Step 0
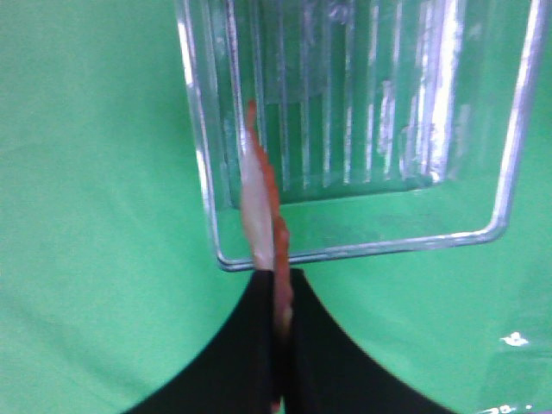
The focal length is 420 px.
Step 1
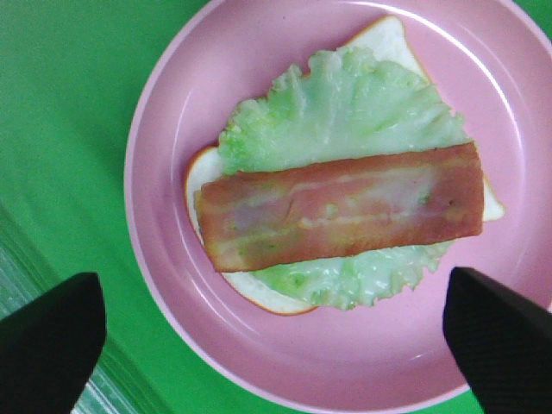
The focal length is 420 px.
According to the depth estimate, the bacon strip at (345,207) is 18 cm from the camera.
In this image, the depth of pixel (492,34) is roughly 20 cm.
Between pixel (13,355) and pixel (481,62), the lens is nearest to pixel (13,355).
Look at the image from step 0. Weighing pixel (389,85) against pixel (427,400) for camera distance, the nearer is pixel (427,400).
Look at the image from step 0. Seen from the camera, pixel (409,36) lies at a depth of 20 cm.
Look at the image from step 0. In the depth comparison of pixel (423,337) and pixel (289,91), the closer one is pixel (289,91).
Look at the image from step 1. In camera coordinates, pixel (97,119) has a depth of 22 cm.
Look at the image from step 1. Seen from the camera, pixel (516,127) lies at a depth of 21 cm.
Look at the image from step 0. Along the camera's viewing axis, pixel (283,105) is 21 cm out.
